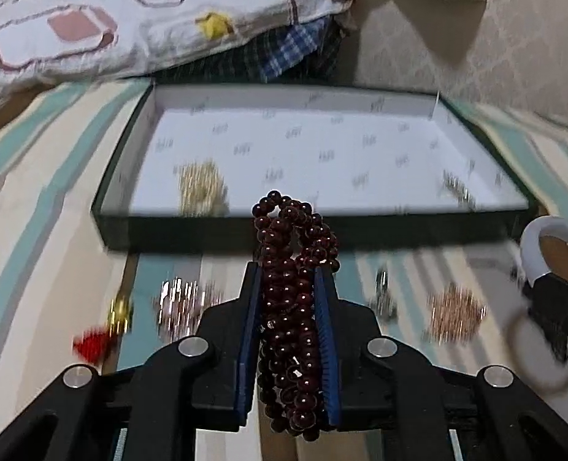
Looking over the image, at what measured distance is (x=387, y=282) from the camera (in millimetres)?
241

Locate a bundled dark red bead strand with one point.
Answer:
(290, 308)

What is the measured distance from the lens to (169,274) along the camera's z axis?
0.755 ft

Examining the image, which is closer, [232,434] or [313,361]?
[313,361]

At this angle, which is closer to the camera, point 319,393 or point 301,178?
point 319,393

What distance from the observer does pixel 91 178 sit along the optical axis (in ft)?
0.952

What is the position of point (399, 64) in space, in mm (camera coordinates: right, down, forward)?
(330, -465, 961)

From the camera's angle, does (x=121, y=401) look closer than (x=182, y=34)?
Yes

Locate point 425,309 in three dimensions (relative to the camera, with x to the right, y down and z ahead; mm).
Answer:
(89, 52, 226)

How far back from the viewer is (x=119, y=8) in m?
0.637

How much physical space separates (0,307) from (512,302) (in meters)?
0.344

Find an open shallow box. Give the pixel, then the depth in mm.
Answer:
(372, 228), 244 mm

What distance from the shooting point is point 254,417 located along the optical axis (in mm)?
171

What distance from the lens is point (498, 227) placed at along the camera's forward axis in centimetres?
26.3

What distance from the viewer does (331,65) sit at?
3.510 feet

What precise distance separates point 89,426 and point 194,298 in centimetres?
15.3

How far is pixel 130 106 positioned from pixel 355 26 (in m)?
0.832

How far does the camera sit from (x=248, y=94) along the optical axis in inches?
15.14

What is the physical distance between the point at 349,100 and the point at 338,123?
3.6 centimetres
